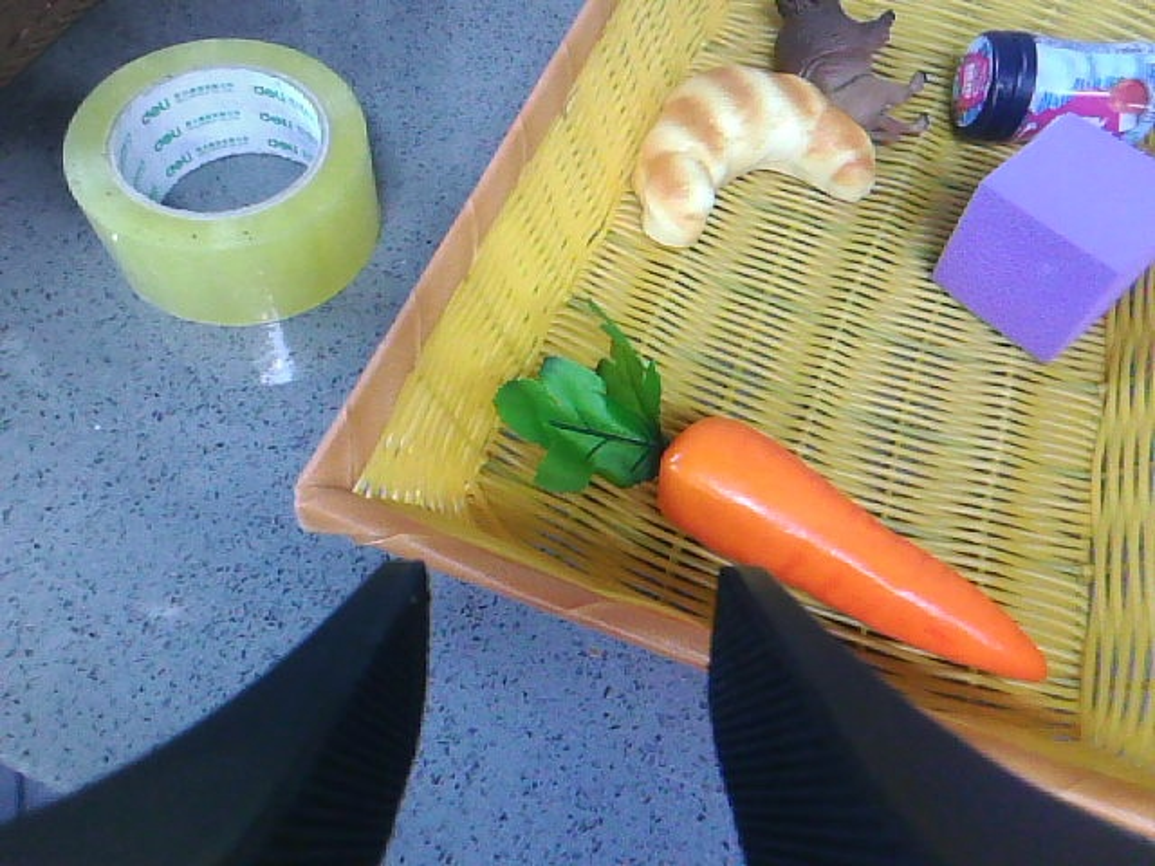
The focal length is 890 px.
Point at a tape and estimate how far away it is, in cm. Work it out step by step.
Position in the image: (186, 107)
Edge pixels: (197, 41), (244, 324)
Size in pixels = √((244 - 197)² + (324 - 41)²) = 287 px
Real size ≈ 12.2 cm
Depth = focal length · real size / size in pixels = 890 · 12.2 / 287 = 37.8 cm
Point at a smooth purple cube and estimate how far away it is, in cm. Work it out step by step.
Position in the image: (1053, 239)
Edge pixels: (991, 174), (1127, 289)
Size in pixels = √((1127 - 991)² + (289 - 174)²) = 178 px
Real size ≈ 6.5 cm
Depth = focal length · real size / size in pixels = 890 · 6.5 / 178 = 32.5 cm
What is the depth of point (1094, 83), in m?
0.393
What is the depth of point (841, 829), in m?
0.061
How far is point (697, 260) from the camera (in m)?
0.377
